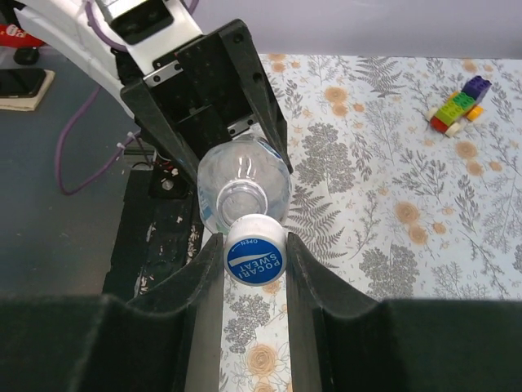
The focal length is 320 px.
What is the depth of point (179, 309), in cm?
6.3
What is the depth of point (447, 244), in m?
0.505
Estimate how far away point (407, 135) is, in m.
0.602
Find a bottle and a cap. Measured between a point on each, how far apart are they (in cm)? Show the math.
Bottle: at (243, 177), depth ≈ 19.4 cm
Cap: at (254, 257), depth ≈ 13.9 cm
Offset in the image plane ≈ 3.9 cm
Depth offset = 19.4 − 13.9 = 5.5 cm
Total distance = √(offset in the image plane² + depth offset²) = √(3.9² + 5.5²) = 6.7 cm
